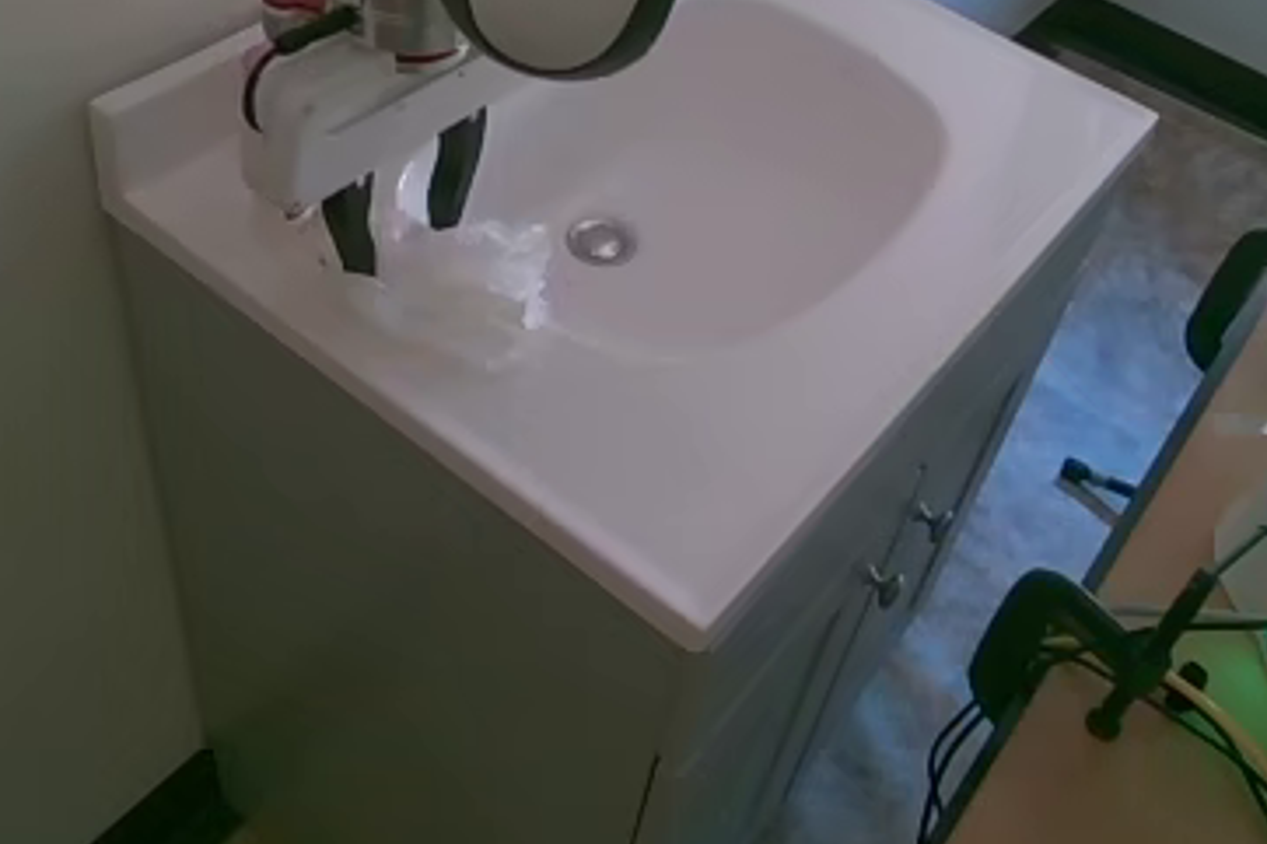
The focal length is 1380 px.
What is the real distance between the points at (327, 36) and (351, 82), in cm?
2.6
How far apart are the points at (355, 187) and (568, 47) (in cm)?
22.5
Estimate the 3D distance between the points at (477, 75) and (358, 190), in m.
0.092
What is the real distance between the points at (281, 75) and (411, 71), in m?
0.080
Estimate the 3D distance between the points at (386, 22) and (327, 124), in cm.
6.1
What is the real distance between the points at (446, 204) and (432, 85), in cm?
11.6
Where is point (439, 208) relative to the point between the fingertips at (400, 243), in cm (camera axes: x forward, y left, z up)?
1.3, -2.1, 2.1
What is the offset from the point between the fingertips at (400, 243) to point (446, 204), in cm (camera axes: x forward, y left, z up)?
0.7, -2.6, 2.3
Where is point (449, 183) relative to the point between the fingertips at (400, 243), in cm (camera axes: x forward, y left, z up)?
-0.6, -3.0, 3.6
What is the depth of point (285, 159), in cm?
67.7
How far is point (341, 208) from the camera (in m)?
0.760
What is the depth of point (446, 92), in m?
0.754
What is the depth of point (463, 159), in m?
0.817
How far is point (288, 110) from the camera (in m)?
0.663
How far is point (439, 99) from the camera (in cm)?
75.2
